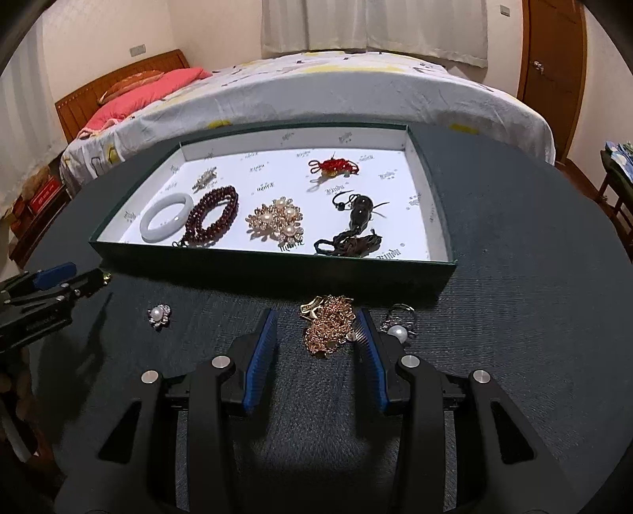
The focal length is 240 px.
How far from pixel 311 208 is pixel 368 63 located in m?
0.651

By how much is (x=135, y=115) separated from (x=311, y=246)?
3.614 feet

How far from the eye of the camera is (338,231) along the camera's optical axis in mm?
188

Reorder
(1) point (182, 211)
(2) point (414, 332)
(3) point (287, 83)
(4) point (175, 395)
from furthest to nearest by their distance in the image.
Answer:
1. (3) point (287, 83)
2. (1) point (182, 211)
3. (2) point (414, 332)
4. (4) point (175, 395)

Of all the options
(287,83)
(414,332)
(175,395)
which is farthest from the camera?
(287,83)

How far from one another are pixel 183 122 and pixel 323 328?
688 millimetres

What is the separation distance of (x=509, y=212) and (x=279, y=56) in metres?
1.952

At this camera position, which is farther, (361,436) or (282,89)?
(282,89)

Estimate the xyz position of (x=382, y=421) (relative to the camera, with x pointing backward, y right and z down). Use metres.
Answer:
(-0.101, 0.034, 0.086)

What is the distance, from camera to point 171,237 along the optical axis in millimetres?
208

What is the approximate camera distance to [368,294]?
0.149 metres

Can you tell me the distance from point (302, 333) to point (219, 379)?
0.247 ft

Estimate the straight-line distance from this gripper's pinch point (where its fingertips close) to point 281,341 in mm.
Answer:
27

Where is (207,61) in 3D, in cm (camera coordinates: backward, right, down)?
(-147.4, -96.7, -171.5)

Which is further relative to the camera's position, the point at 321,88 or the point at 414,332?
the point at 321,88

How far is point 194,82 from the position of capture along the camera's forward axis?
3.661 ft

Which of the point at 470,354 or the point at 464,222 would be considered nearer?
the point at 470,354

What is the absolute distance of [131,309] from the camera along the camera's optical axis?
0.518 ft

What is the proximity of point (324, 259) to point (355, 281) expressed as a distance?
2.5 centimetres

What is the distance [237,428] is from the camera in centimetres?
10.3

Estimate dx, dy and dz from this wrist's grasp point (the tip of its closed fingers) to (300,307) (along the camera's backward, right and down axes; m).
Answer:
(-0.019, -0.011, -0.004)

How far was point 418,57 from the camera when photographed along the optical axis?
1163 mm

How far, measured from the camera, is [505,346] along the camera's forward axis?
0.114 metres

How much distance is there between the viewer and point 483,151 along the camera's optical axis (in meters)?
0.303

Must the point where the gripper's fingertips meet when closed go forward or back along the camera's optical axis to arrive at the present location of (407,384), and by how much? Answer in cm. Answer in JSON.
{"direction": "back", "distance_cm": 6.1}

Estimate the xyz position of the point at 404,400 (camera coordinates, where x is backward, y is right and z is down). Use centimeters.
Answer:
(-6.2, 2.7, 4.5)

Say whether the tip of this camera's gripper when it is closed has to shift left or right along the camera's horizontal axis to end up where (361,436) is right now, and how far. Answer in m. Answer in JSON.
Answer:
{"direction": "right", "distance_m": 0.022}
